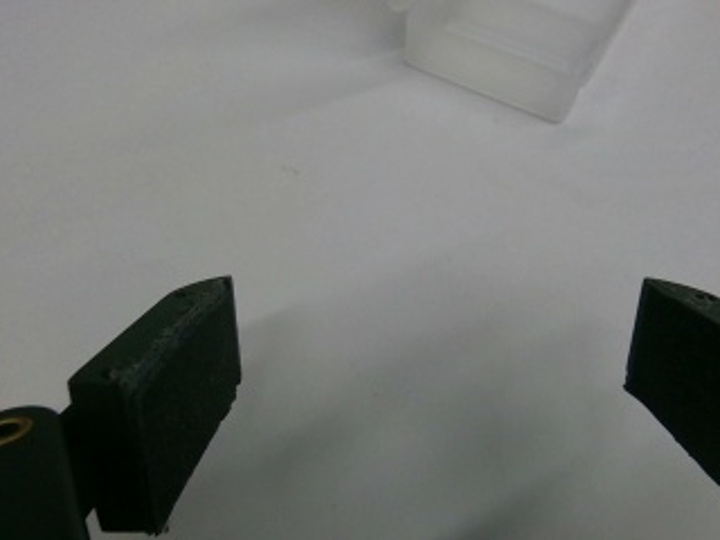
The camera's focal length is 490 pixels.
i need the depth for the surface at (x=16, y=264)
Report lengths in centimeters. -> That's 14.7 cm.
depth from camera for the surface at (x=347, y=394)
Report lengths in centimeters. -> 12.5 cm or so.
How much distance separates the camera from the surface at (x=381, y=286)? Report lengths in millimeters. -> Maybe 142 mm.
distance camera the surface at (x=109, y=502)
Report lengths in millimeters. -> Roughly 68 mm from the viewpoint.
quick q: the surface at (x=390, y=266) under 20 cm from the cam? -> Yes
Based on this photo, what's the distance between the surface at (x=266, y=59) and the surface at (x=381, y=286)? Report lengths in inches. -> My estimate is 4.7 in.
